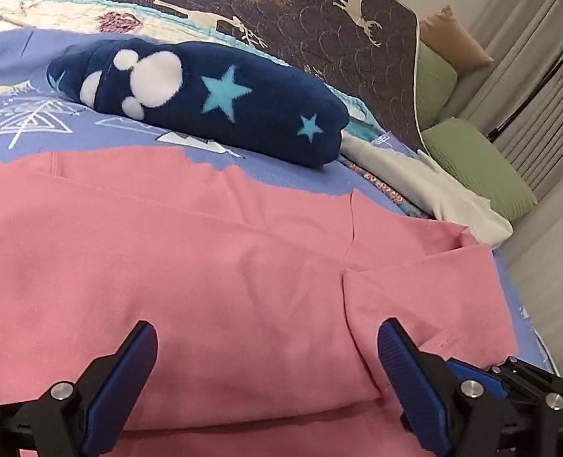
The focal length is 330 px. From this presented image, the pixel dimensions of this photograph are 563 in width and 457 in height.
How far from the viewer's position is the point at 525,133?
1.10 meters

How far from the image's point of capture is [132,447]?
9.8 cm

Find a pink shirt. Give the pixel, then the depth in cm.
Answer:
[178,275], 16.4 cm

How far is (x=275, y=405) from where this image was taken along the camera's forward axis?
14.0 centimetres

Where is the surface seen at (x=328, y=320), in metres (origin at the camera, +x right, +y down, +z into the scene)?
(0.030, 0.057, 0.195)

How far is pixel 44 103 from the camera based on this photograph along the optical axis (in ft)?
0.85

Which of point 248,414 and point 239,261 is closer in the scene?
point 248,414

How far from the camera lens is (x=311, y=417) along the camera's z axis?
147mm

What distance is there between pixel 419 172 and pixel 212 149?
28.0 centimetres

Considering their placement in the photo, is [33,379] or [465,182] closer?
[33,379]

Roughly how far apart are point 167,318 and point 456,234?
1.017 feet

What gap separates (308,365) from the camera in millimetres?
165

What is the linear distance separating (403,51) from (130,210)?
130.4cm

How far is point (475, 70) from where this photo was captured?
51.11 inches

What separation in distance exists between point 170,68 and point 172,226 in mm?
217

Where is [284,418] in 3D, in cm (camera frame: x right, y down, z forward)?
(0.2, 9.4, 14.1)

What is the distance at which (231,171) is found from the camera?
0.830 ft
